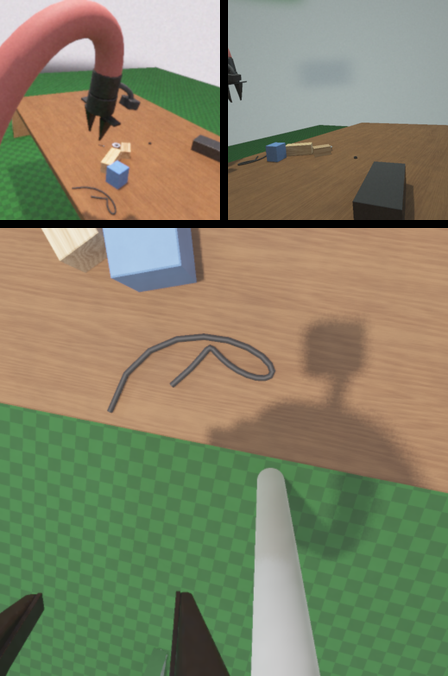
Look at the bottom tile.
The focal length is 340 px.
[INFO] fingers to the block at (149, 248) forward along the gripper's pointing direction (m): 0.198
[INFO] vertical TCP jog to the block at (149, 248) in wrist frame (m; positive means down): -0.144
